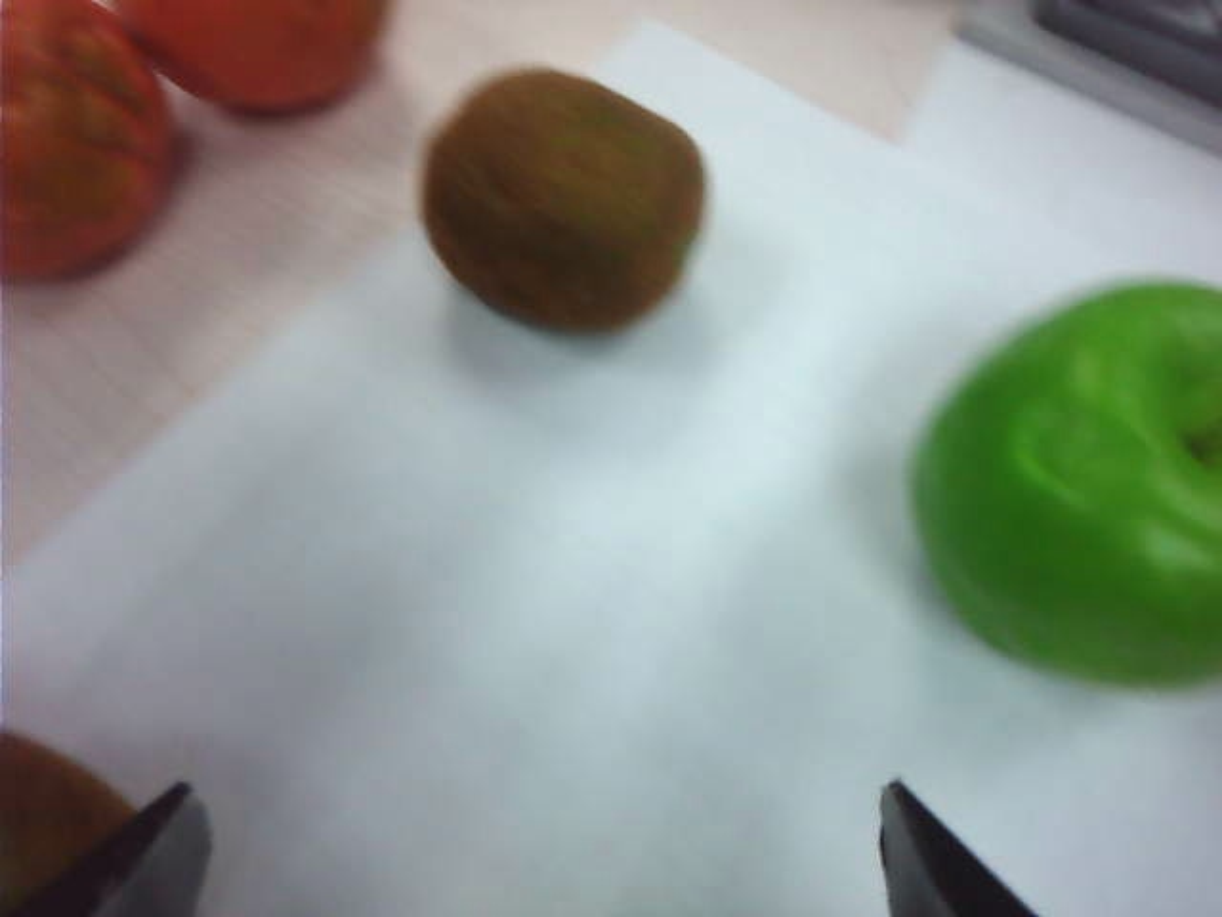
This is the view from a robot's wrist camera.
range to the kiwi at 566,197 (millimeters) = 191
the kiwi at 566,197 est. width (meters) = 0.066
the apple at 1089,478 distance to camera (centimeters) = 14.2
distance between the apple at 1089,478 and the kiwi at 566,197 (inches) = 4.6
